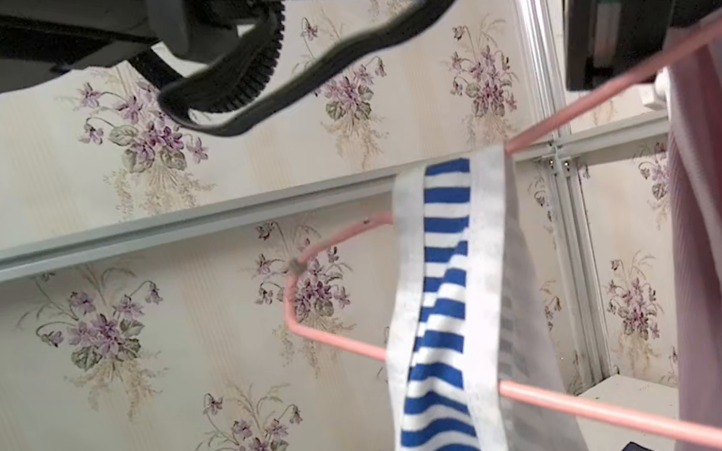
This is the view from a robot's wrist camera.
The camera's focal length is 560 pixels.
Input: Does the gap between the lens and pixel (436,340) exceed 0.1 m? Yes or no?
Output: Yes
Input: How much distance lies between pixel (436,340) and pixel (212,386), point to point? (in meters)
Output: 0.616 m
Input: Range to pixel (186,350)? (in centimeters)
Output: 73.6 cm
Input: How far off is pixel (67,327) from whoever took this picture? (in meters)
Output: 0.702 m
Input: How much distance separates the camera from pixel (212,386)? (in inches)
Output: 29.2 in
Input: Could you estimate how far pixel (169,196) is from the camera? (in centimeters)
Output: 74.1 cm
